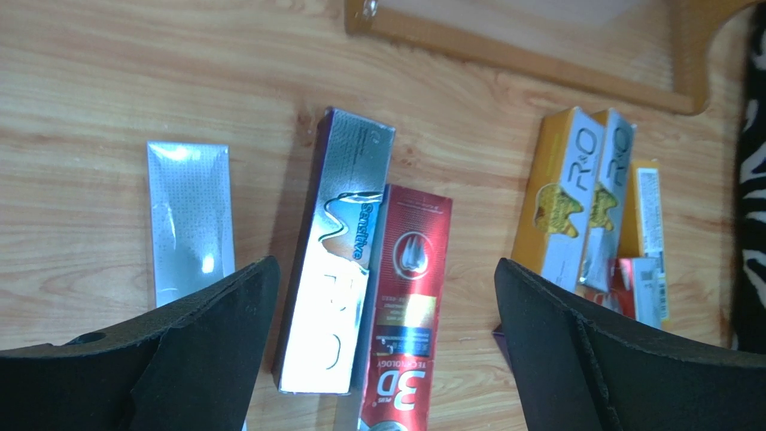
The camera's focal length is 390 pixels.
sensor-to-silver Sensitive carton at (355, 139) distance ... 10.5 inches
distance camera to the long red toothpaste carton at (386, 404) ... 10.5 inches
width (the silver Sensitive carton at (355, 139)) ... 1.9 inches
distance from the silver Sensitive carton at (355, 139) to the long red toothpaste carton at (386, 404) ... 7.2 inches
length estimate for the silver Sensitive carton at (355, 139) ... 7.3 inches
